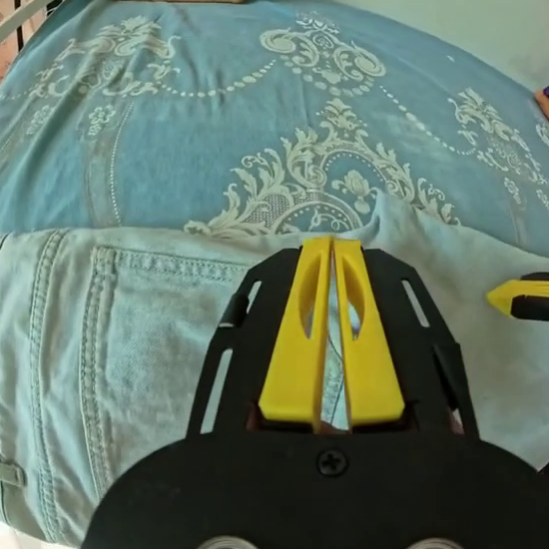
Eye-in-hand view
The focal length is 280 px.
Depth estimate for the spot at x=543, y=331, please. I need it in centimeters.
It's roughly 32cm from the lens.
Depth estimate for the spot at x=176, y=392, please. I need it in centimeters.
It's roughly 24cm from the lens.
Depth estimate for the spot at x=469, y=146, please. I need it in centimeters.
It's roughly 50cm from the lens.
